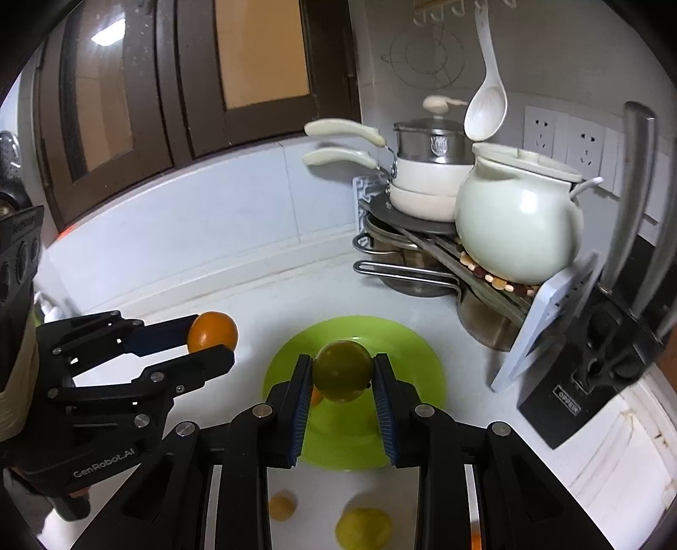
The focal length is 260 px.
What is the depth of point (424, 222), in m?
0.35
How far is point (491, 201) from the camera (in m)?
0.20
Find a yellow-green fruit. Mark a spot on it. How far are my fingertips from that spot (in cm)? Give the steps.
Where the fingertips would meet: pixel (344, 362), depth ~ 12.9 cm
Yellow-green fruit: pixel (342, 371), depth ~ 10.6 cm
Ahead = object depth - fingertip depth = 10.6 - 12.9 = -2.3 cm
Right of the fingertips ~ -0.1 cm
Down from the fingertips ~ -0.2 cm
Total distance = sqrt(ahead**2 + right**2 + down**2) = sqrt((-2.3)**2 + (-0.1)**2 + (-0.2)**2) = 2.3 cm
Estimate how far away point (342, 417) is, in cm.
27.2
